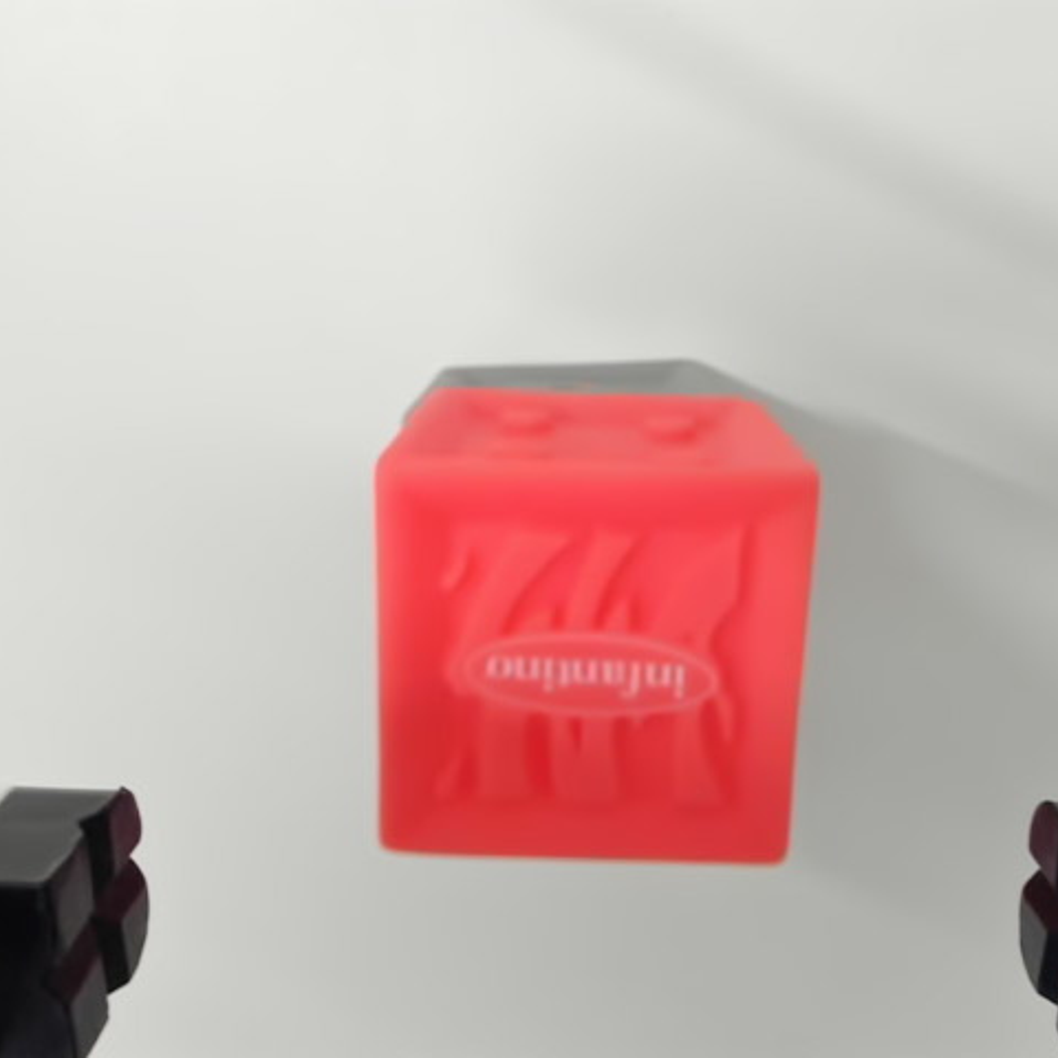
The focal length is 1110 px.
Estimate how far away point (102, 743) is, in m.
0.257
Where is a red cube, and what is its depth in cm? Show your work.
Position in the image: (598, 552)
Edges: (380, 617), (803, 630)
Size in pixels = √((803 - 380)² + (630 - 617)²) = 423 px
Physical size ≈ 5.3 cm
Depth = focal length · physical size / size in pixels = 1110 · 5.3 / 423 = 13.9 cm
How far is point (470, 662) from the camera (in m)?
0.139
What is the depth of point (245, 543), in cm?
24.4
